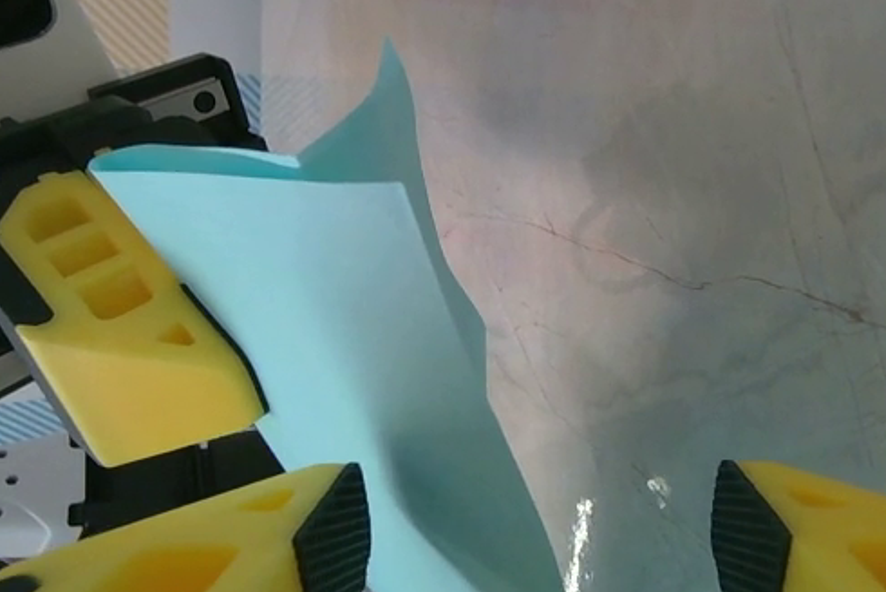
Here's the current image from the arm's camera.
shift to point the fingers at the thin creased turquoise paper plane at x=310, y=250	left by 3.0 centimeters, up by 2.9 centimeters
lens-to-thin creased turquoise paper plane at x=310, y=250 distance	9.2 centimeters
